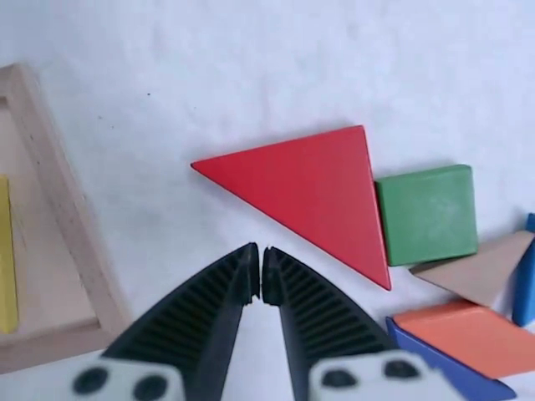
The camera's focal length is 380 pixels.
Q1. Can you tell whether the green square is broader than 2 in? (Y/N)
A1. N

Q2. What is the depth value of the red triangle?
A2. 6.2 in

